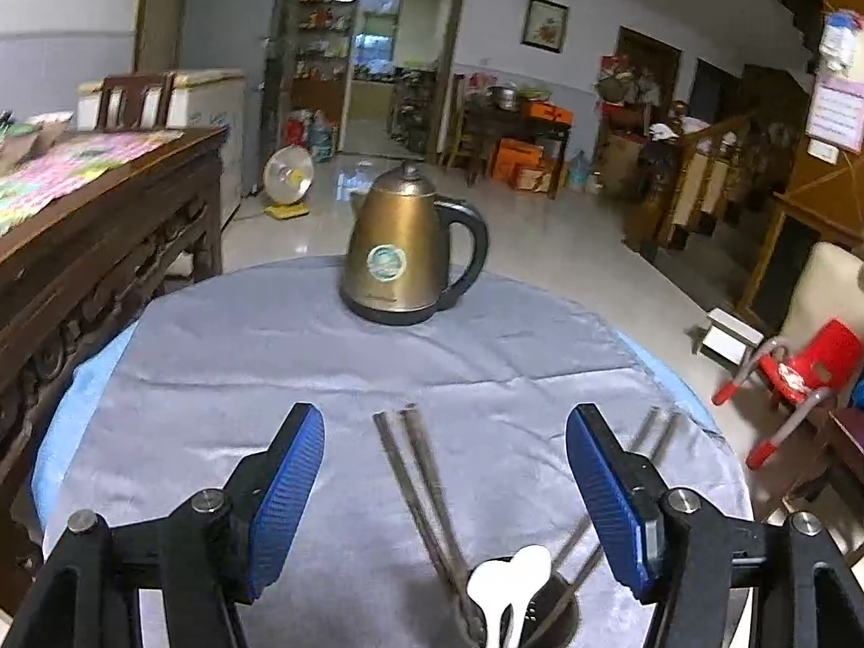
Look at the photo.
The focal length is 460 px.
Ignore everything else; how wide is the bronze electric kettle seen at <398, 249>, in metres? 0.203 m, roughly.
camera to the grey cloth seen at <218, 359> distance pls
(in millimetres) Its depth is about 530 mm.
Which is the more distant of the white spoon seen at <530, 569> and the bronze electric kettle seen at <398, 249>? I'd go with the bronze electric kettle.
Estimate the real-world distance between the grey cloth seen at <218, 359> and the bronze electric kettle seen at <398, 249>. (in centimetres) Straight line: 29.0 cm.
